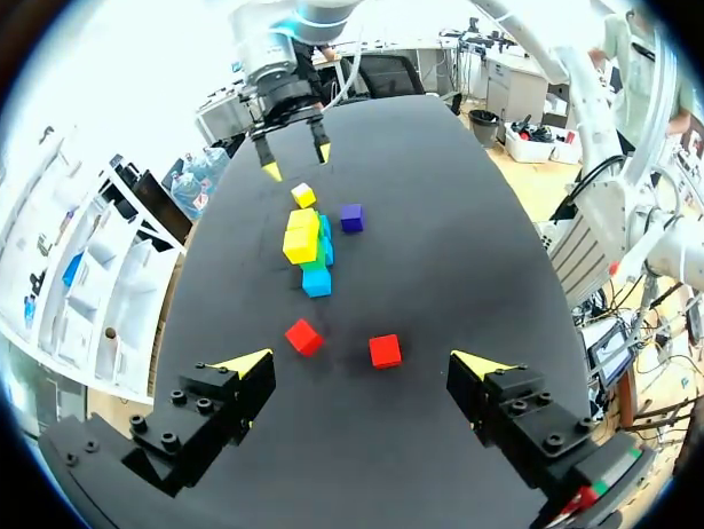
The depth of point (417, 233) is 13.8 inches.
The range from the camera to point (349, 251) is 14.1 inches.
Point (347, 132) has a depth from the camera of 22.4 inches.
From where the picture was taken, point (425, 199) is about 15.1 inches away.
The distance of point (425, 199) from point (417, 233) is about 3.0 inches.
